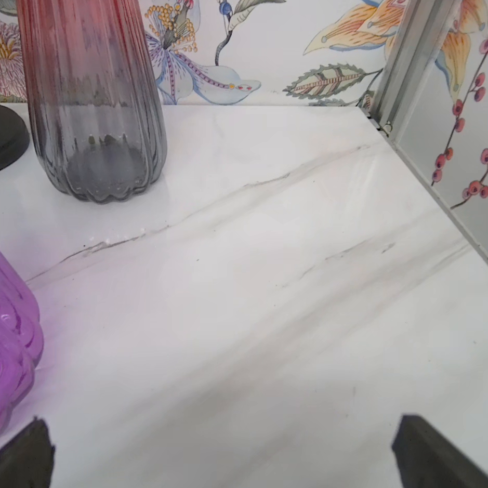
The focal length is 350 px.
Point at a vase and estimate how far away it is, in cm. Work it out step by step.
Location: (96, 122)
Endpoints: (25, 79), (150, 63)
Size in the image = √((150 - 25)² + (79 - 63)²) = 126 px
True size ≈ 8.3 cm
Distance from the camera = focal length · true size / size in the image = 350 · 8.3 / 126 = 23.1 cm
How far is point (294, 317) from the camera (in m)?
0.220
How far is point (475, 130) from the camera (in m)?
0.360
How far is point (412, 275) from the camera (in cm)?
25.2
